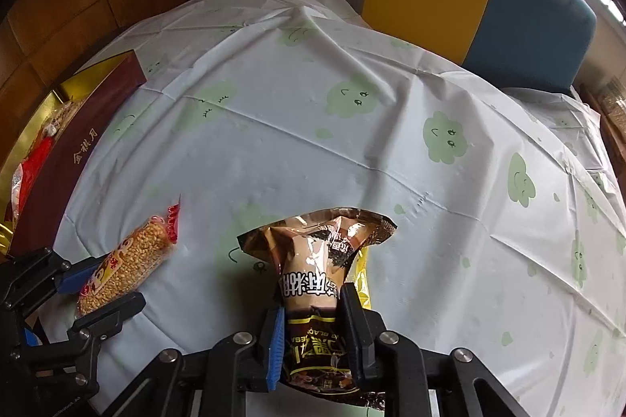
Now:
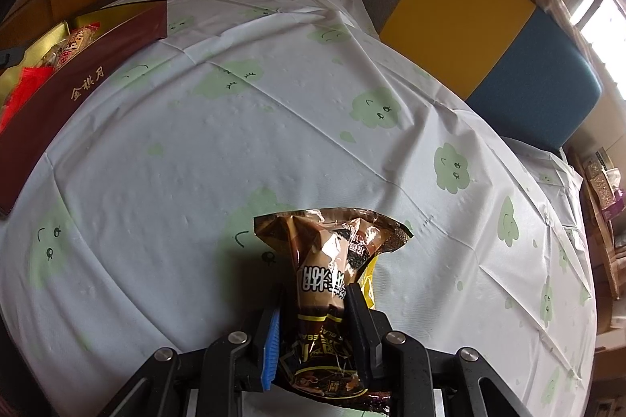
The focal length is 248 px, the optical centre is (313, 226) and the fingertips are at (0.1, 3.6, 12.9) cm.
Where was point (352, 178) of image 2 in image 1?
[333, 175]
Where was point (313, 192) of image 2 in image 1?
[294, 197]
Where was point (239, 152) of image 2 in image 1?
[222, 175]
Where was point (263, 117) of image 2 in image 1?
[240, 136]
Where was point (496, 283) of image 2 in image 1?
[514, 250]
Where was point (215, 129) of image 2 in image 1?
[198, 159]
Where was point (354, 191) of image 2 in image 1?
[336, 187]
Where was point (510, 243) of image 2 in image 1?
[526, 202]
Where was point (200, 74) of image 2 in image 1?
[179, 110]
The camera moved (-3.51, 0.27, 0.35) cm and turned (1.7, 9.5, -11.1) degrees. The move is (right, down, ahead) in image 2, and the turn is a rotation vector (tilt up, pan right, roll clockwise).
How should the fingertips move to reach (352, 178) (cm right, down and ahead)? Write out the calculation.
Same point in image 1: (333, 175)
Lens distortion: small
Without the rotation = (333, 175) rotated by (-1.7, -9.5, 11.1) degrees = (301, 184)
Parallax in x = 301 - 352 = -51 px
Pixels from centre = 301 - 313 = -12 px
Depth = (focal length * move right - pixels from centre * move ahead) / parallax = (248 * (-3.51) - (-12) * 0.35) / (-51) = (-870.48 - (-4.2)) / (-51) = -866.28 / (-51) = 17.0 cm
Right of the camera = (x - centre x) * depth / focal length = (352 - 313) * 17.0 / 248 = 2.7 cm
Down from the camera = (y - centre y) * depth / focal length = (178 - 226) * 17.0 / 248 = -3.3 cm
From the fingertips = (right, down, depth) - fingertips = (2.7, -3.3, 17.0) - (0.1, 3.6, 12.9) = (2.6, -6.9, 4.1) cm
If I closed now, would that point be between the fingertips? no
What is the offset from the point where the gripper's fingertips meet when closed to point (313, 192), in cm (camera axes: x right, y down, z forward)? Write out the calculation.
Same point in image 1: (294, 197)
Lens distortion: small
Without the rotation = (294, 197) rotated by (-1.7, -9.5, 11.1) degrees = (258, 197)
Parallax in x = 258 - 313 = -55 px
Pixels from centre = 258 - 313 = -55 px
Depth = (focal length * move right - pixels from centre * move ahead) / parallax = (248 * (-3.51) - (-55) * 0.35) / (-55) = (-870.48 - (-19.25)) / (-55) = -851.23 / (-55) = 15.5 cm
Right of the camera = (x - centre x) * depth / focal length = (313 - 313) * 15.5 / 248 = 0.0 cm
Down from the camera = (y - centre y) * depth / focal length = (192 - 226) * 15.5 / 248 = -2.1 cm
From the fingertips = (right, down, depth) - fingertips = (0.0, -2.1, 15.5) - (0.1, 3.6, 12.9) = (-0.1, -5.7, 2.6) cm
If I closed now, would that point be between the fingertips? no
